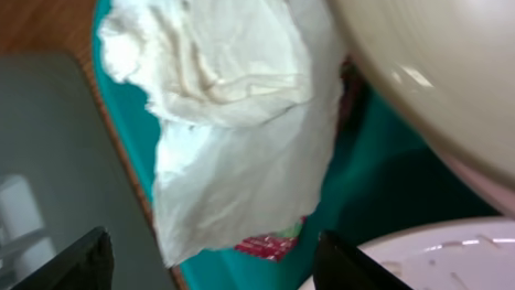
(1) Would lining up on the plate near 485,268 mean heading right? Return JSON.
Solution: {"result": true}
